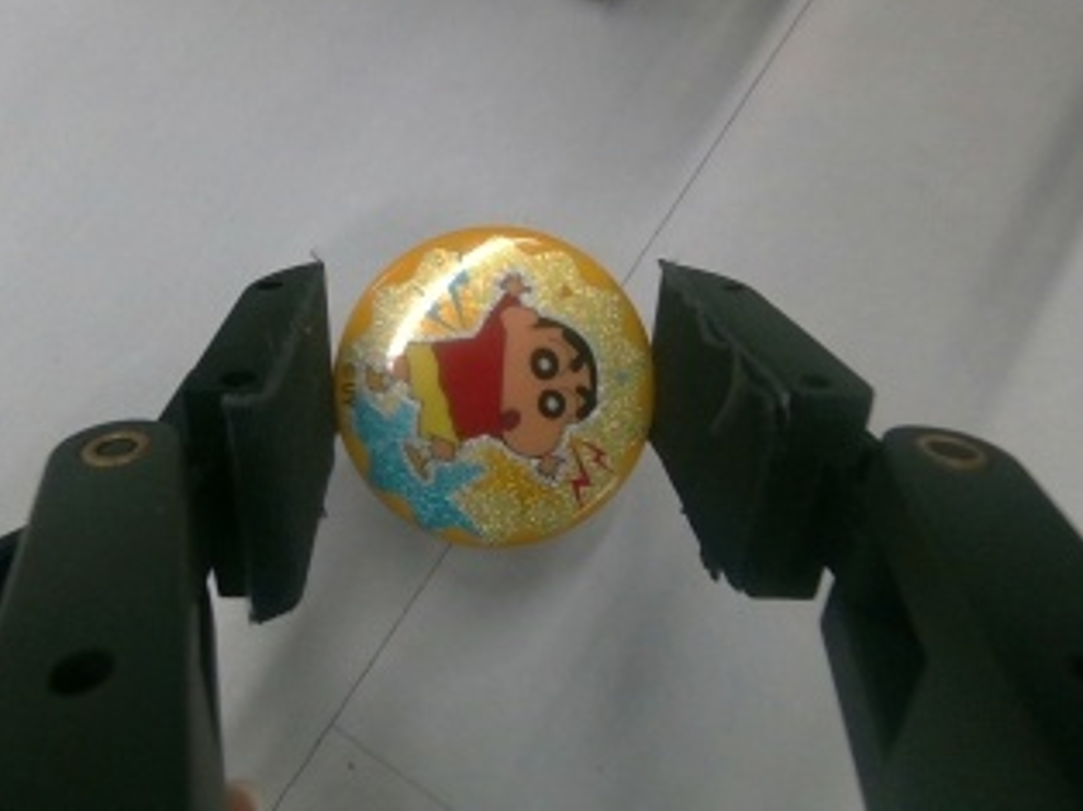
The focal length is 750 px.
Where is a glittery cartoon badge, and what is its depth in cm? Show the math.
Pixel: (494, 388)
Edge pixels: (336, 386), (650, 386)
Apparent span = 650 - 336 = 314 px
Physical span ≈ 4.0 cm
Depth = focal length × physical span / apparent span = 750 × 4.0 / 314 = 9.6 cm
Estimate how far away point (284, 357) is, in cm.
8.4
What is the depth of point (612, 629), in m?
0.125
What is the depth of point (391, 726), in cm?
12.1
